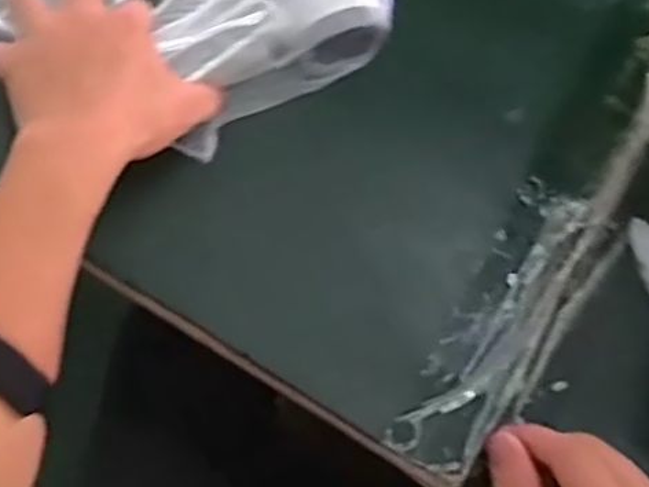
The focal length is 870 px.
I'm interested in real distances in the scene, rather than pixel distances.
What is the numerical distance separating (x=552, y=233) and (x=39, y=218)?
310 millimetres

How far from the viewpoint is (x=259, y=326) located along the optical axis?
569 millimetres

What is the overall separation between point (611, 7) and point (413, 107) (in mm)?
152

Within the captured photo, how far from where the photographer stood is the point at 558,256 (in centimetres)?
54.1

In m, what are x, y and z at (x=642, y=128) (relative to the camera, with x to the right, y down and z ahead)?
(0.195, -0.073, 0.575)

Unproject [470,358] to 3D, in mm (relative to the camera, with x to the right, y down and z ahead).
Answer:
(81, 66, 523)

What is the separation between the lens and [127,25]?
47.0cm

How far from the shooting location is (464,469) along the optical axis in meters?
0.488

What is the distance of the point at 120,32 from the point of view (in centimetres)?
46.6

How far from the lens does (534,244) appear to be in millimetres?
548

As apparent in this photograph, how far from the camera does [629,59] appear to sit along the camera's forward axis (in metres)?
0.596

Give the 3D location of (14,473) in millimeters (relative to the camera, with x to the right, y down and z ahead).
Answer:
(-132, 97, 356)

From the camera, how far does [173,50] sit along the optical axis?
492 mm

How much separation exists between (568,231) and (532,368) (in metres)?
0.088

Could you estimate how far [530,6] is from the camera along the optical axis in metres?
0.590

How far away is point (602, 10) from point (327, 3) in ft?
0.653
